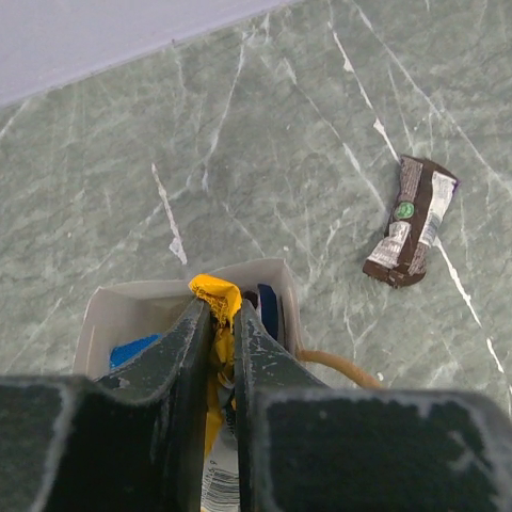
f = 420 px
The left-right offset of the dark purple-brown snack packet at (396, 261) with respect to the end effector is 12.7 centimetres to the right.
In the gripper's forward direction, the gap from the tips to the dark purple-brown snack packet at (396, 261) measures 14.5 centimetres.
